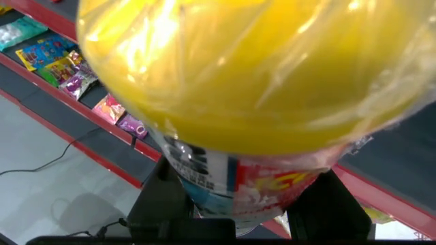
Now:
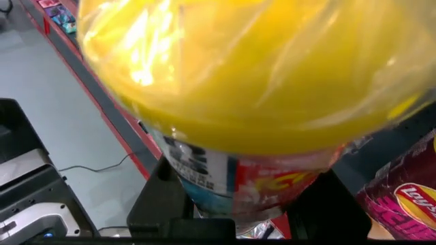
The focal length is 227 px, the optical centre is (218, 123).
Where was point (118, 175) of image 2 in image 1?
[64, 167]
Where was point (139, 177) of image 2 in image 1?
[90, 163]
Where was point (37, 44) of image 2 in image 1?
out of view
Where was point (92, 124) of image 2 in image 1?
[11, 121]
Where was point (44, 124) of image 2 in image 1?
out of view
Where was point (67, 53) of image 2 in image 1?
out of view
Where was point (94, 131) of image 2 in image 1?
[17, 128]
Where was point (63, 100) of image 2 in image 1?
out of view
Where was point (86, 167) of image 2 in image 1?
[20, 168]
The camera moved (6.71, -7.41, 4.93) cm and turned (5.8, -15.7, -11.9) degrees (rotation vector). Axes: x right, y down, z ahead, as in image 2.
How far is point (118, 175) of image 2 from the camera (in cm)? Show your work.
Match in image 1: (64, 167)
Lens distortion: small
With the camera's turn undone = (64, 167) rotated by (-5.8, 15.7, 11.9) degrees = (133, 161)
Parallax in x = 133 − 118 = 15 px
Pixels from centre = 133 − 218 = -85 px
Depth = (focal length × move right − pixels from centre × move ahead) ÷ parallax = (227 × 6.71 − (-85) × 4.93) ÷ 15 = (1523.17 − (-419.05)) ÷ 15 = 1942.22 ÷ 15 = 129.5 cm
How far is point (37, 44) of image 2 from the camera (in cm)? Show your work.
Match in image 1: out of view, so can't triangulate
Depth by eye ≈ 184.9 cm
